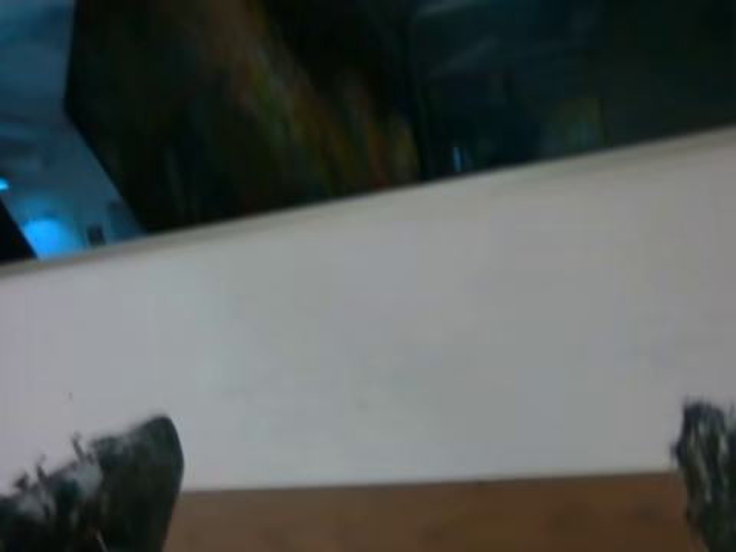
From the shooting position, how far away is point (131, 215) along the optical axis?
2.701 ft

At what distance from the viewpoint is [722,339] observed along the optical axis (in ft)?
1.71

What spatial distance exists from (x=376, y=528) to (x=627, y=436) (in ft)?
1.03

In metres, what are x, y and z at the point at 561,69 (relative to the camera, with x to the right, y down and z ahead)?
(0.243, -0.258, 0.600)

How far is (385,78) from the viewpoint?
0.67 meters

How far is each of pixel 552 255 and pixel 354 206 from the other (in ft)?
0.81

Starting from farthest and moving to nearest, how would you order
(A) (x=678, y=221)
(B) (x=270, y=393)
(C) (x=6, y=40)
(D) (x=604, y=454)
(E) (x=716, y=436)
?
(C) (x=6, y=40) → (B) (x=270, y=393) → (D) (x=604, y=454) → (A) (x=678, y=221) → (E) (x=716, y=436)

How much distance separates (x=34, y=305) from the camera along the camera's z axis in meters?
0.80

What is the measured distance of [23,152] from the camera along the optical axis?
87.0cm

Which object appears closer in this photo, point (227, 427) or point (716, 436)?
point (716, 436)

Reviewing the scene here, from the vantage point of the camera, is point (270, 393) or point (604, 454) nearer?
point (604, 454)

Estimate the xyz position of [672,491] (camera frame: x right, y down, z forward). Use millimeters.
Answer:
(332, 235, 512)

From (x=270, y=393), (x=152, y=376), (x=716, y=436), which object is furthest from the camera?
(x=152, y=376)

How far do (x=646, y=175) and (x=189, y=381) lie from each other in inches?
25.66

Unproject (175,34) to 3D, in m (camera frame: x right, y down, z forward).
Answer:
(-0.280, -0.355, 0.753)

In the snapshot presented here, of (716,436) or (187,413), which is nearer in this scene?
(716,436)

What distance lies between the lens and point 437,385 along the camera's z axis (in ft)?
2.05

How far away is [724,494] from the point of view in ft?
0.24

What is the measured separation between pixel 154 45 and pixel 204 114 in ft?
0.43

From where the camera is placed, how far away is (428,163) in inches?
26.27

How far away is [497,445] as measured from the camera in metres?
0.62

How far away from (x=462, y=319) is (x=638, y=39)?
1.319 ft

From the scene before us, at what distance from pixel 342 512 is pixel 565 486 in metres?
0.27
